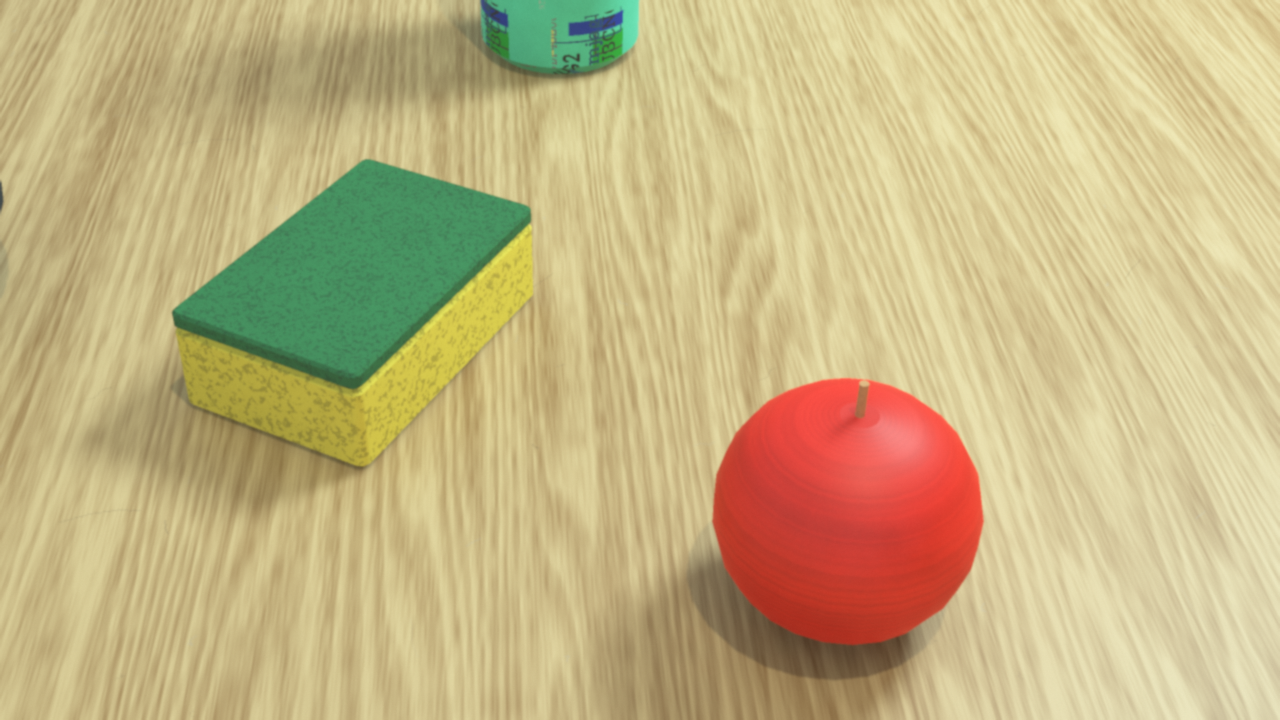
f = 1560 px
Tell me the distance between the camera and pixel (707, 541).
(a) 72.9 centimeters
(b) 44.8 centimeters
Answer: b
Tell me the distance between the camera and the sponge located at (356, 309).
(a) 24.2 centimeters
(b) 47.0 centimeters
(c) 12.5 centimeters
Answer: b
Tell me the distance between the camera and pixel (925, 453).
(a) 38.7 centimeters
(b) 65.7 centimeters
(c) 111.5 centimeters
Answer: a
Tell me the distance between the camera and pixel (724, 582).
(a) 43.5 centimeters
(b) 29.0 centimeters
Answer: a
Tell me the distance between the camera and pixel (471, 225).
(a) 50.8 centimeters
(b) 28.0 centimeters
Answer: a
